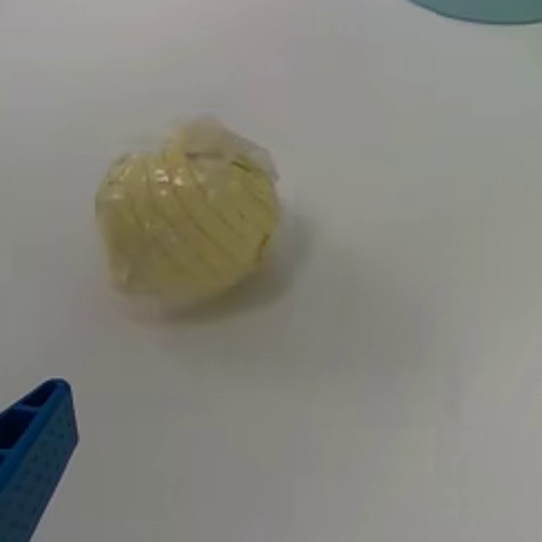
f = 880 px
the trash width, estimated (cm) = 6.6
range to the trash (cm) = 31.0
